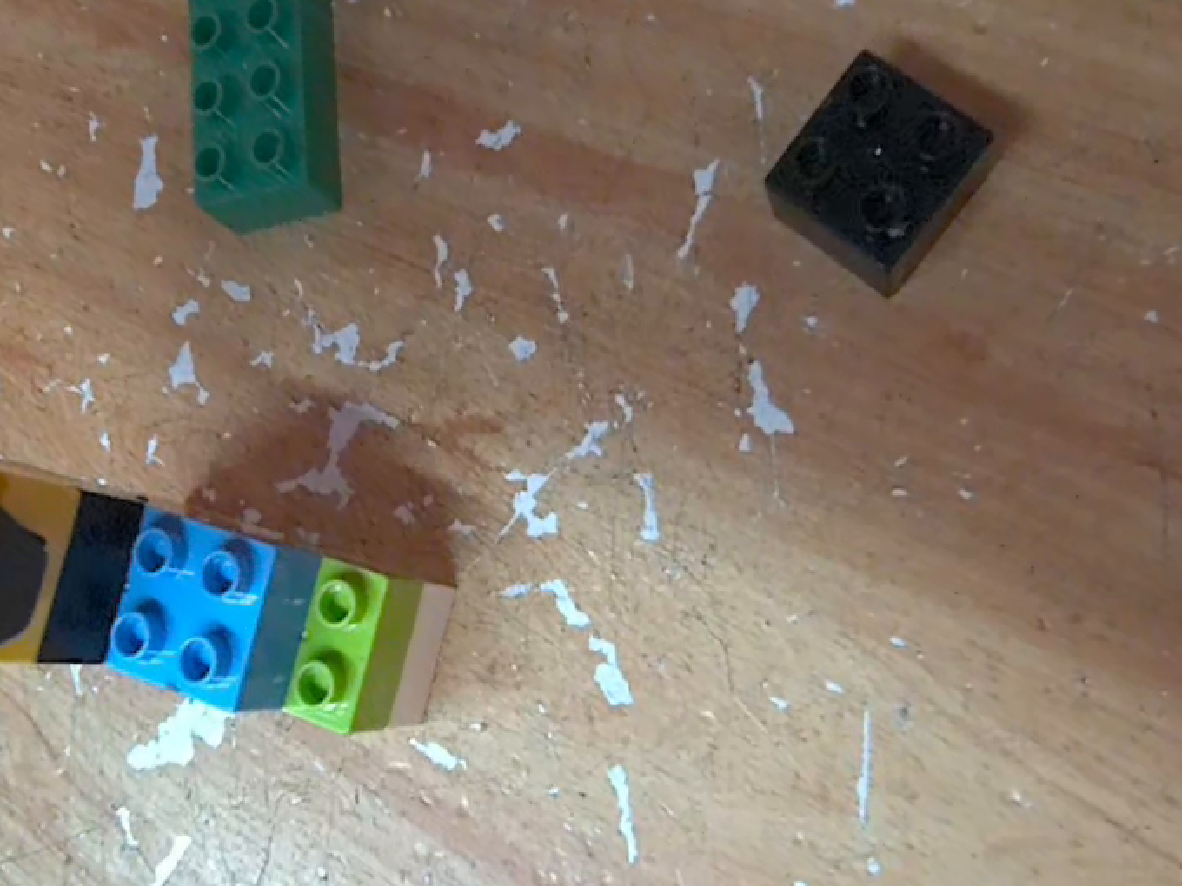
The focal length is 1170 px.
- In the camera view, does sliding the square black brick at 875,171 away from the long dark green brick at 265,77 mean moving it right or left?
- Right
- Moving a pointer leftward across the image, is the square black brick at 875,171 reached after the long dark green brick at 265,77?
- No
